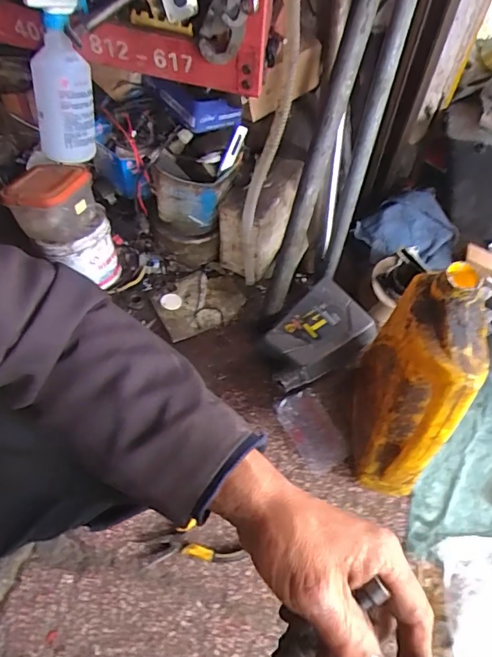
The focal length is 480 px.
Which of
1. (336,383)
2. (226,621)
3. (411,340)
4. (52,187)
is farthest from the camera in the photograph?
(336,383)

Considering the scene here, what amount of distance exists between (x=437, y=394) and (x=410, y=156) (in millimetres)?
670

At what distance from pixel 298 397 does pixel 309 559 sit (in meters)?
0.55

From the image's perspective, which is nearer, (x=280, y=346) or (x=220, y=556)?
(x=220, y=556)

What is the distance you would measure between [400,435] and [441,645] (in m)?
0.28

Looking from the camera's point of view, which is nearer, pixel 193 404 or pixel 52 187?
pixel 193 404

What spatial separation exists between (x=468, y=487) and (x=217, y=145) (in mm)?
671

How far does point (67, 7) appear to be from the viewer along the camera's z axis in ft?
1.90

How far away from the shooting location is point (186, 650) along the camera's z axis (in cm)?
62.4

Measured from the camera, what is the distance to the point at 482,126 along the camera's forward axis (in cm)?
84.3

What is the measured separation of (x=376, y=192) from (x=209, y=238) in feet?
1.36

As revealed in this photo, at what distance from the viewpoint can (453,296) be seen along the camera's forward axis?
57.0 centimetres

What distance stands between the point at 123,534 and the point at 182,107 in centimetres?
64.8

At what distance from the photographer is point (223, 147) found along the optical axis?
79.4cm

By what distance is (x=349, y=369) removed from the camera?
83.7 cm

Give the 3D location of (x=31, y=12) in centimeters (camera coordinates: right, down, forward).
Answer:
(-27.2, -40.0, 59.6)

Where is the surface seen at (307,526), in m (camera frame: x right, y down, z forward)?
(0.035, 0.113, 0.278)

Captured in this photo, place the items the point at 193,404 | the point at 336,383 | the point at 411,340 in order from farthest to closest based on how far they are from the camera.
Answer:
the point at 336,383 → the point at 411,340 → the point at 193,404

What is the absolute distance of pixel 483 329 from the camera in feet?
1.90

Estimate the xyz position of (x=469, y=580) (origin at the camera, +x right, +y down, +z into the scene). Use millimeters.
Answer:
(302, 340, 664)

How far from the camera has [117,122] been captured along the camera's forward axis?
0.78 meters

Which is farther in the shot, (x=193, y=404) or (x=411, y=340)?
(x=411, y=340)

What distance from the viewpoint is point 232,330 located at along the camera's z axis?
0.86 metres
